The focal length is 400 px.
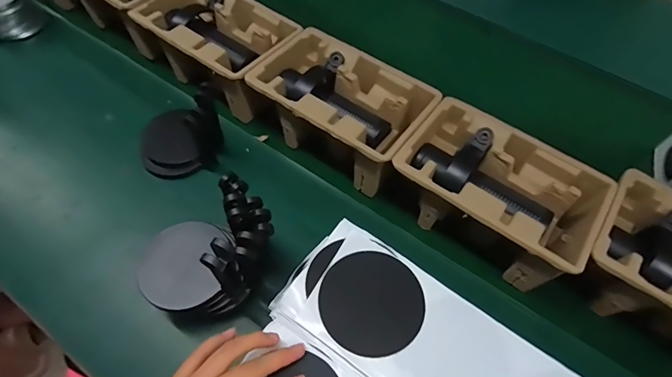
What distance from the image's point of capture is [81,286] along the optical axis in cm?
52.3

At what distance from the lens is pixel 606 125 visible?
65.7cm

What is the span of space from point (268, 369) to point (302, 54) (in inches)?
17.06

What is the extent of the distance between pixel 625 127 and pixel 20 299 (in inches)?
35.38

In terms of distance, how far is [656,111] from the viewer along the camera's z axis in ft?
1.996

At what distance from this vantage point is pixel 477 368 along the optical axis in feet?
1.074

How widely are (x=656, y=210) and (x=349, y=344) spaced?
1.279 feet

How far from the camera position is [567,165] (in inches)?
18.57

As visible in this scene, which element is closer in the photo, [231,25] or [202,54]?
[202,54]

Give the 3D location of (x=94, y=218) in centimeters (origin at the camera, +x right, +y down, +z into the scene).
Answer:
(-32.3, 3.9, 52.6)

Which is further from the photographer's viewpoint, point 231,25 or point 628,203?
point 231,25

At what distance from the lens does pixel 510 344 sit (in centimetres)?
33.7

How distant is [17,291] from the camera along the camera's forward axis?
484mm

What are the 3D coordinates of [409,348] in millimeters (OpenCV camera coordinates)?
(63, 138, 341)

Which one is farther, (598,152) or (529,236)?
(598,152)

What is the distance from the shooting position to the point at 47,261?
499 millimetres

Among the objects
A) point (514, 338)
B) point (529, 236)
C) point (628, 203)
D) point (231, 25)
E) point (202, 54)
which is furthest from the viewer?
point (231, 25)

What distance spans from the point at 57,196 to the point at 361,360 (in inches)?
17.69

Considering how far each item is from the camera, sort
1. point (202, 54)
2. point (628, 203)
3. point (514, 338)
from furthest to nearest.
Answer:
point (202, 54) → point (628, 203) → point (514, 338)

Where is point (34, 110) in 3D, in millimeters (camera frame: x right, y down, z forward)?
(-492, -127, 644)

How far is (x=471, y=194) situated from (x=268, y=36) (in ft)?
1.187

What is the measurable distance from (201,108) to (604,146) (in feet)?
2.077

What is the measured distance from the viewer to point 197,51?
54.0cm
